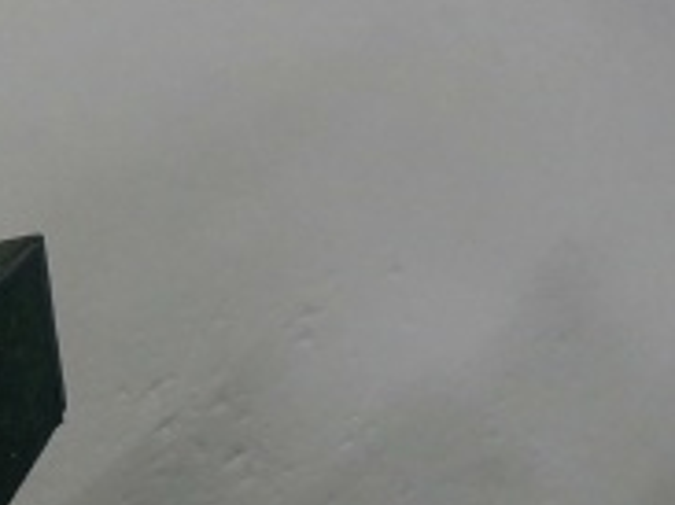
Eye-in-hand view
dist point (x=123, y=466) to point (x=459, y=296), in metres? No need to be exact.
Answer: ~0.06 m
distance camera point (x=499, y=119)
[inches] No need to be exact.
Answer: ~6 in
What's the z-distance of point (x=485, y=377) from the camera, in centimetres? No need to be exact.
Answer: ~13 cm
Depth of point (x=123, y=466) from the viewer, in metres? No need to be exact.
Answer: ~0.12 m
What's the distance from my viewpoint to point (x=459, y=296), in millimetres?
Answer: ~136 mm
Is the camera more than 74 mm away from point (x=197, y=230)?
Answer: yes
